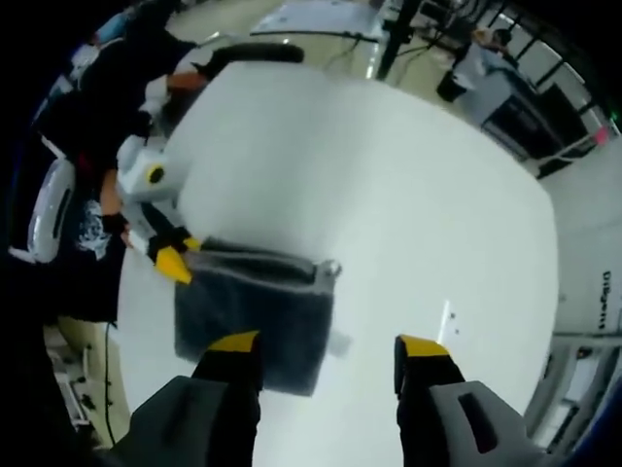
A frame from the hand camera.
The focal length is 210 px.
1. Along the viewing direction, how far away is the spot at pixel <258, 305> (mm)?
Close to 207 mm.
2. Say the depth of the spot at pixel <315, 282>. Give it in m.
0.223 m, roughly.
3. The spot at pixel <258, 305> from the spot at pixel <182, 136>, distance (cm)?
They're about 35.1 cm apart.
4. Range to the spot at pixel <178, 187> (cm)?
Estimated at 27.6 cm.
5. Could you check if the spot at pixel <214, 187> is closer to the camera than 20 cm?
nope
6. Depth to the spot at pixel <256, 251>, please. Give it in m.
0.269 m, roughly.
